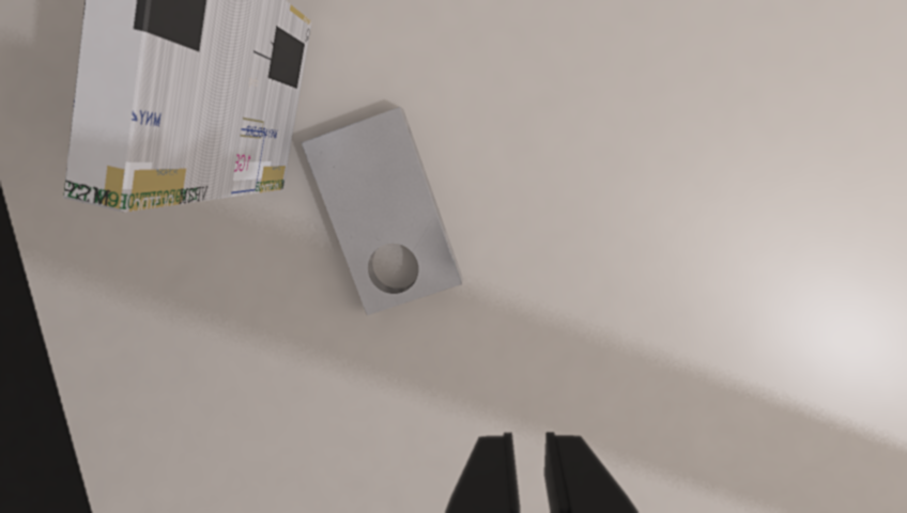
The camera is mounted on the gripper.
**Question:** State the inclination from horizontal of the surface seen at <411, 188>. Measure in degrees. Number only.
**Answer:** 0

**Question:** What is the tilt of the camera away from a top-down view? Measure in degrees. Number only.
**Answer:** 10

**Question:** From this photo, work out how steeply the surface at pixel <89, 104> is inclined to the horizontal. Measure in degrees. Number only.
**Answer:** 0

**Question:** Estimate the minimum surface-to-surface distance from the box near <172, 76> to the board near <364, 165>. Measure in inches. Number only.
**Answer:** 0.3

